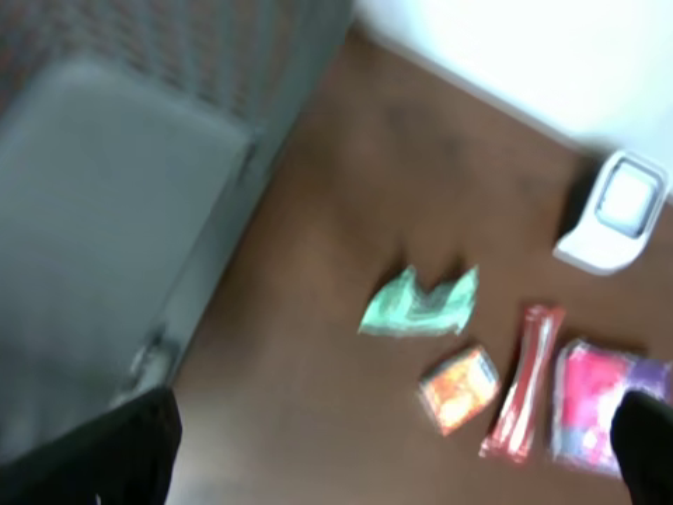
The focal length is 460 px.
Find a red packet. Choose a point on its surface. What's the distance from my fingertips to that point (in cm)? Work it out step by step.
Where the fingertips would meet: pixel (387, 414), depth ~ 9.5 cm
Red packet: pixel (506, 442), depth ~ 49.5 cm
Forward = object depth - fingertip depth = 49.5 - 9.5 = 40.0 cm
Right of the fingertips ~ 12.6 cm
Down from the fingertips ~ 17.3 cm
Total distance = sqrt(forward**2 + right**2 + down**2) = sqrt(40.0**2 + 12.6**2 + 17.3**2) = 45.4 cm
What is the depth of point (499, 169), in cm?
59.2
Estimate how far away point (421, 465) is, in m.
0.480
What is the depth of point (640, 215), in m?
0.540
